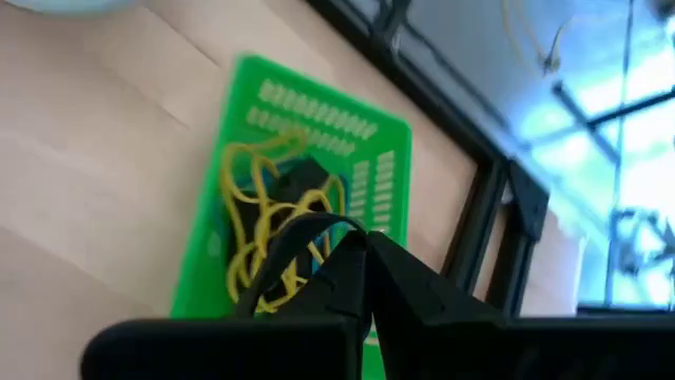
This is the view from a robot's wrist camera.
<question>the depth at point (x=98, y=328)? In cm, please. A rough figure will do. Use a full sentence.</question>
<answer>Measured from the camera, point (x=98, y=328) is 17 cm away.</answer>
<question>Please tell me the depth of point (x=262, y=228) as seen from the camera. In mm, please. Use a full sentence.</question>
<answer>Seen from the camera, point (x=262, y=228) lies at a depth of 175 mm.</answer>
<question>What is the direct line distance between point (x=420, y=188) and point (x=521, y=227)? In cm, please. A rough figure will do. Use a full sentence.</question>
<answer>In the real scene, point (x=420, y=188) and point (x=521, y=227) are separated by 11 cm, point to point.</answer>
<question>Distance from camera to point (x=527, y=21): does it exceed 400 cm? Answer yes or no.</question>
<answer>No.</answer>
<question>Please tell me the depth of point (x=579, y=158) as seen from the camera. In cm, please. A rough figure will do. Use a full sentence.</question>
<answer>Point (x=579, y=158) is at a depth of 204 cm.</answer>
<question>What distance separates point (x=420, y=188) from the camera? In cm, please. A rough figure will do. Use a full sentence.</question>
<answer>Measured from the camera, point (x=420, y=188) is 29 cm away.</answer>
